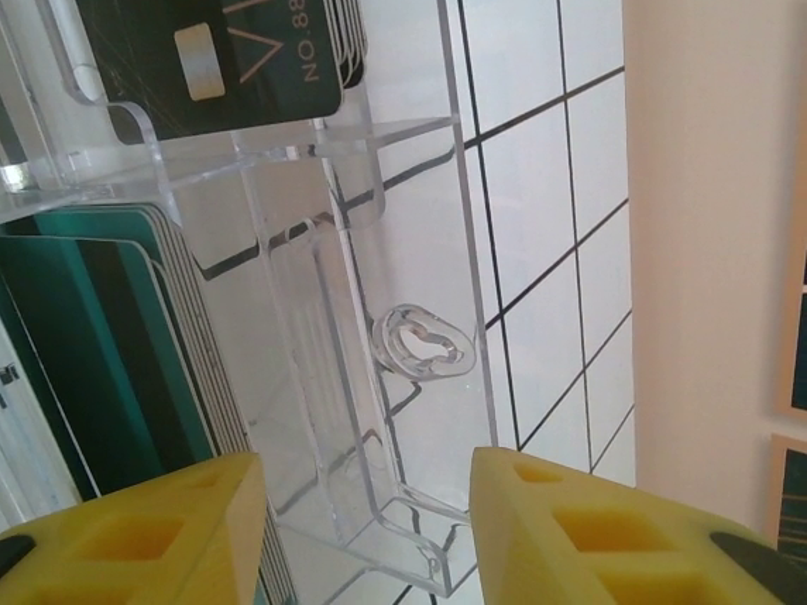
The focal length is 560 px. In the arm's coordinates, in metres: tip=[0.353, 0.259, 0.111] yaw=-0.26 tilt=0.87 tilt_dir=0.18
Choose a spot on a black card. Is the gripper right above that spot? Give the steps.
Black card: at (206, 19)
Going straight down, the gripper lands at: (117, 367)
Offset right in the image ~ -0.016 m (measured in the arm's xy plane; from this camera angle, the point appears right of the landing spot)
Offset up in the image ~ 0.073 m
Image right, in the arm's axes = (cos(yaw), sin(yaw)) = (cos(-0.26), sin(-0.26)) = (0.966, -0.257)
Image up, in the arm's axes = (-sin(yaw), cos(yaw)) = (0.257, 0.966)
Move = offset right * image right + offset up * image up = -0.016 * (0.966, -0.257) + 0.073 * (0.257, 0.966) = (0.003, 0.075) m
New position = tip + move = (0.353, 0.259) + (0.003, 0.075) = (0.356, 0.334) m
Length of the move = sqrt(0.003**2 + 0.075**2) = 0.075 m
Lined up (within 0.02 m)? 0.075 >= 0.02, so no
